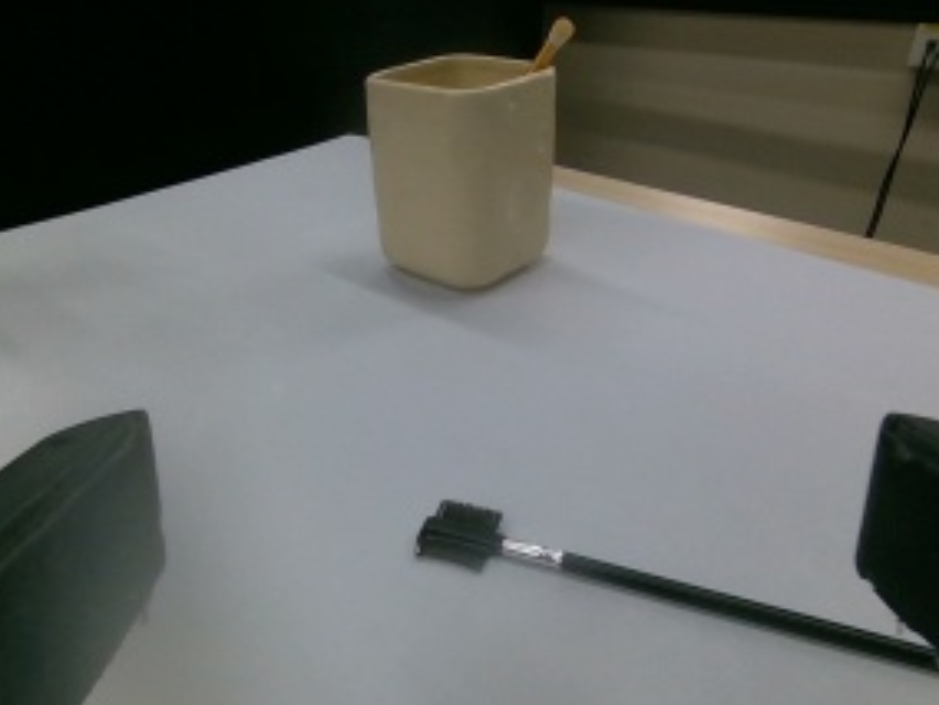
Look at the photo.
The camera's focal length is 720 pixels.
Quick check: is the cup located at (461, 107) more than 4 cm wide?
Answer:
yes
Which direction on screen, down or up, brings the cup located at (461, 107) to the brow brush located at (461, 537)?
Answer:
down
